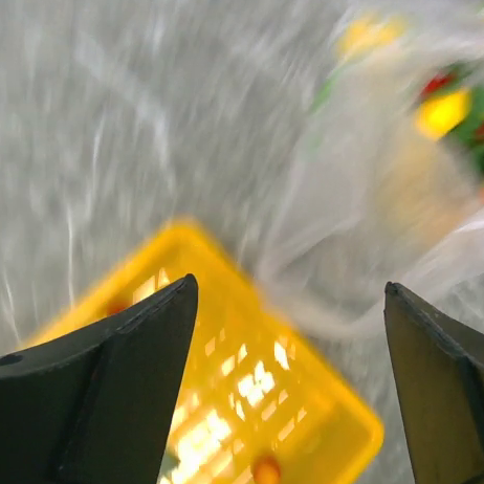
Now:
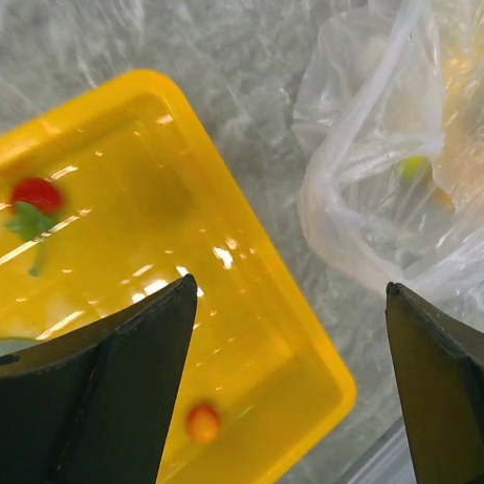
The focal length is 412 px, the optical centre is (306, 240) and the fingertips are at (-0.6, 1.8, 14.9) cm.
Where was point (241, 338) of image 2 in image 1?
[286, 402]
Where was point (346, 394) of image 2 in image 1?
[373, 431]
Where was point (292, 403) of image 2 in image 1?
[334, 449]
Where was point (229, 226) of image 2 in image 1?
[249, 317]
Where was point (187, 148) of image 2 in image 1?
[211, 268]
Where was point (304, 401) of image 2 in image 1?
[342, 445]
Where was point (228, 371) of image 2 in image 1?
[281, 430]
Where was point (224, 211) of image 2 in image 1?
[241, 307]
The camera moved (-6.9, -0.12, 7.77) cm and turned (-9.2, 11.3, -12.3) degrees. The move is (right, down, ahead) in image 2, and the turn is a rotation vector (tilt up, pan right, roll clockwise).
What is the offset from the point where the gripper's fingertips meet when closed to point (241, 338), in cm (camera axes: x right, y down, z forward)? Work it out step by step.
Same point in image 1: (286, 402)
Lens distortion: small
Corrected for the turn = (286, 402) rotated by (9.2, -11.3, 12.3) degrees = (179, 318)
Disparity in x = 179 - 241 = -62 px
Pixels from centre = 179 - 306 = -127 px
Depth = (focal length * move right - pixels from centre * move ahead) / disparity = (412 * (-6.9) - (-127) * 7.77) / (-62) = (-2842.8 - (-986.79)) / (-62) = -1856.01 / (-62) = 29.9 cm
Right of the camera = (x - centre x) * depth / focal length = (241 - 306) * 29.9 / 412 = -4.7 cm
Down from the camera = (y - centre y) * depth / focal length = (338 - 240) * 29.9 / 412 = 7.1 cm
From the fingertips = (right, down, depth) - fingertips = (-4.7, 7.1, 29.9) - (-0.6, 1.8, 14.9) = (-4.1, 5.3, 15.0) cm
Between the fingers? no
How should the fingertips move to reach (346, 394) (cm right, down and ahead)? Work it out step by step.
Same point in image 1: (373, 431)
Lens distortion: small
Corrected for the turn = (373, 431) rotated by (9.2, -11.3, 12.3) degrees = (257, 356)
Disparity in x = 257 - 346 = -89 px
Pixels from centre = 257 - 306 = -49 px
Depth = (focal length * move right - pixels from centre * move ahead) / disparity = (412 * (-6.9) - (-49) * 7.77) / (-89) = (-2842.8 - (-380.73)) / (-89) = -2462.07 / (-89) = 27.7 cm
Right of the camera = (x - centre x) * depth / focal length = (346 - 306) * 27.7 / 412 = 2.7 cm
Down from the camera = (y - centre y) * depth / focal length = (394 - 240) * 27.7 / 412 = 10.4 cm
From the fingertips = (right, down, depth) - fingertips = (2.7, 10.4, 27.7) - (-0.6, 1.8, 14.9) = (3.3, 8.6, 12.8) cm
Between the fingers? no
